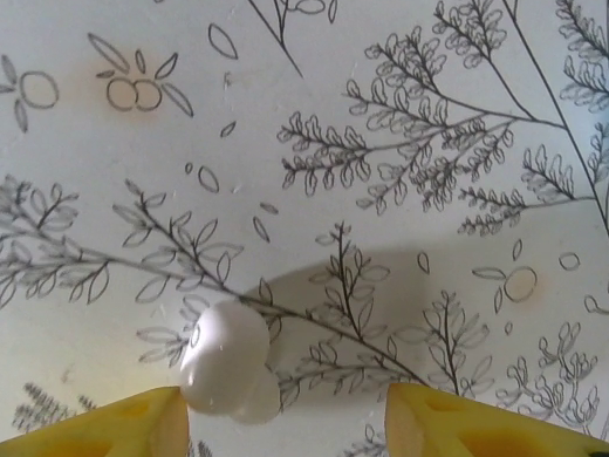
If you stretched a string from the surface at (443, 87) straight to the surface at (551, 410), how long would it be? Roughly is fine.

96 mm

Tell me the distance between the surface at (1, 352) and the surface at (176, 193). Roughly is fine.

44 mm

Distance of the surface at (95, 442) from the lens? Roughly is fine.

69 mm

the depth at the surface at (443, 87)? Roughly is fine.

91 mm

